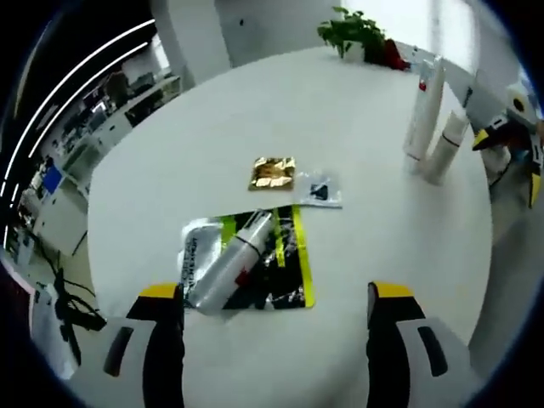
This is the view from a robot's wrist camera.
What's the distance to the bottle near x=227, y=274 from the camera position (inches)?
about 6 in
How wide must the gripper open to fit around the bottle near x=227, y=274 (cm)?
about 3 cm
